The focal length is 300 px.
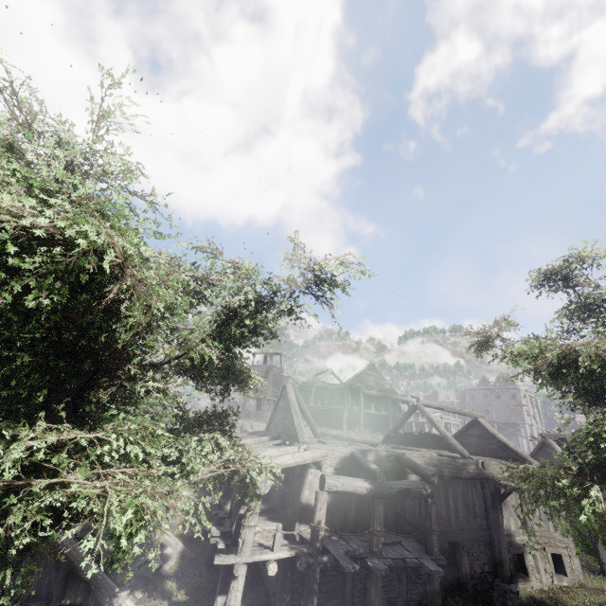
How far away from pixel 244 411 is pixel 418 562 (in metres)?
29.9

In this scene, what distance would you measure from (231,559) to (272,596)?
4.35 m

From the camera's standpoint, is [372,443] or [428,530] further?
[372,443]

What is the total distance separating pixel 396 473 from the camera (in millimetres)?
13867

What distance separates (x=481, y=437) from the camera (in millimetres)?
20766

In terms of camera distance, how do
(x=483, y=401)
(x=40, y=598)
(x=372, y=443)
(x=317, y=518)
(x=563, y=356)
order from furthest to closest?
1. (x=483, y=401)
2. (x=372, y=443)
3. (x=40, y=598)
4. (x=317, y=518)
5. (x=563, y=356)

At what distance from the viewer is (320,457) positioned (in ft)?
37.1

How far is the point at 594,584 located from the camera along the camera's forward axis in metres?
14.3

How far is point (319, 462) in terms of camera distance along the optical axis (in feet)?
37.2

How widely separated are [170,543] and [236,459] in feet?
38.8

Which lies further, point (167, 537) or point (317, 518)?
point (167, 537)

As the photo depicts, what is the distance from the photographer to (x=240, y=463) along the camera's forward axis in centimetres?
857

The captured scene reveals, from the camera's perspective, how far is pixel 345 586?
1166 centimetres

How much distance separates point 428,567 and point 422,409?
35.1 feet

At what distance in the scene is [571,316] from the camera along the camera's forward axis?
27.5ft

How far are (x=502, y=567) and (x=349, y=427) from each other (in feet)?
77.5

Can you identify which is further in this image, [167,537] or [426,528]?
[167,537]

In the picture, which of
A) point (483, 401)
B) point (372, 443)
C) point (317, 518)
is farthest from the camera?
point (483, 401)

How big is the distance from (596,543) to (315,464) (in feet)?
54.2

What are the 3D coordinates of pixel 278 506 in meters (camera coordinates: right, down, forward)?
(-1.11, 9.36, 13.97)

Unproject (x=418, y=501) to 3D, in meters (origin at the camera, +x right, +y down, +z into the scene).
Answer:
(5.27, 9.01, 13.77)

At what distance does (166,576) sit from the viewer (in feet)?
41.4

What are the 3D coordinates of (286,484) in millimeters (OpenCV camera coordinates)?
(-781, 8551, 14289)
